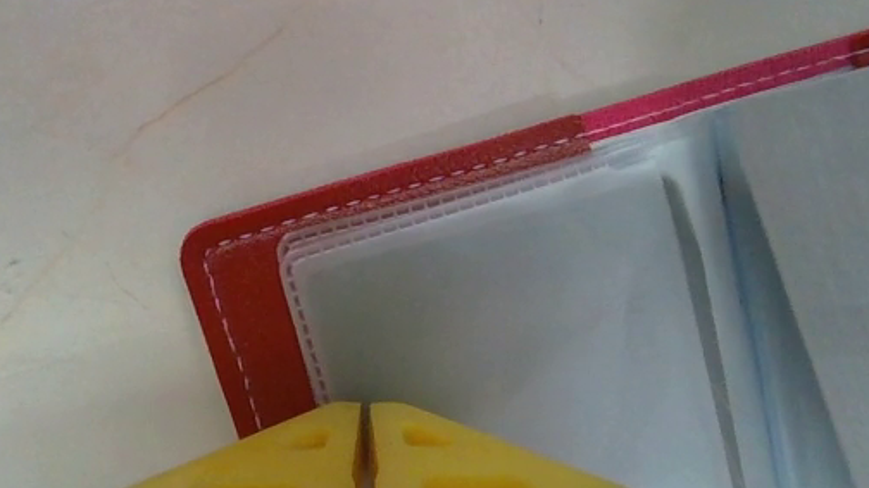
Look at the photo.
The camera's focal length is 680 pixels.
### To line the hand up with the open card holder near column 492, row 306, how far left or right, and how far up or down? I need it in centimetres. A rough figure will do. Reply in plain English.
Needs 2 cm right and 1 cm up to point at the open card holder near column 492, row 306.

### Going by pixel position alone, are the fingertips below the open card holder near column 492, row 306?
Yes.

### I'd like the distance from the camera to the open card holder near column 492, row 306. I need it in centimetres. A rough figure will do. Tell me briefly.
Depth: 10 cm.

